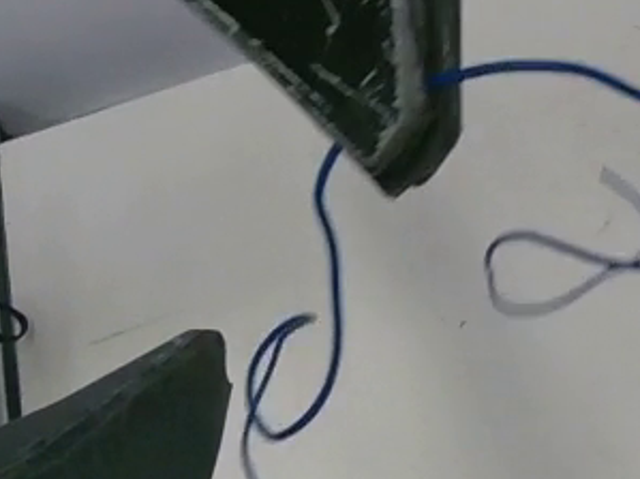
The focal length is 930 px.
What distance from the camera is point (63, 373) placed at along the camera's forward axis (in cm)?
63.6

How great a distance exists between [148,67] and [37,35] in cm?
9.1

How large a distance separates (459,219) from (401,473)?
0.18 m

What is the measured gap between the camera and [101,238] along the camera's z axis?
0.70m

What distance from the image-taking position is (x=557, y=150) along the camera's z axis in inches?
25.33

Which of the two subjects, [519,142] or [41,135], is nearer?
[519,142]

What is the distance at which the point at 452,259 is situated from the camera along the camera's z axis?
612 mm

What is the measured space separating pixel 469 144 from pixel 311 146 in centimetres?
11.9

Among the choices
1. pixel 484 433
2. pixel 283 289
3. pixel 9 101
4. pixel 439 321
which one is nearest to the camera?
pixel 484 433

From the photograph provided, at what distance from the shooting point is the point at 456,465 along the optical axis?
1.739 feet

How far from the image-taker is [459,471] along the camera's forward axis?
528mm

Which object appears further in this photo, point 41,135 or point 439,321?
point 41,135

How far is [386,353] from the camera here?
58.4 centimetres

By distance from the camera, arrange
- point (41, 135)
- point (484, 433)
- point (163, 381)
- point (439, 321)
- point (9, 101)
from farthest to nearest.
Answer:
1. point (9, 101)
2. point (41, 135)
3. point (439, 321)
4. point (484, 433)
5. point (163, 381)

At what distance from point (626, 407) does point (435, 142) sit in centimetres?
40.8

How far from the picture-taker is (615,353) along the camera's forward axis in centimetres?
54.3

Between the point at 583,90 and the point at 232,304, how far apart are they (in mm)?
298

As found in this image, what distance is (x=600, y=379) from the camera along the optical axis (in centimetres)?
53.6

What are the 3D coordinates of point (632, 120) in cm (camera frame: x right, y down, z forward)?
(22.7, -8.6, 64.2)

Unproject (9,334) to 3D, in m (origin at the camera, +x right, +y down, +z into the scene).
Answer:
(-0.199, 0.063, 0.662)

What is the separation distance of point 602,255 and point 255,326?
0.23 m

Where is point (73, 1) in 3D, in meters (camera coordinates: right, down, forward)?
(-0.186, -0.186, 0.769)

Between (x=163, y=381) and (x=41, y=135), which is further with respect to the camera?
(x=41, y=135)
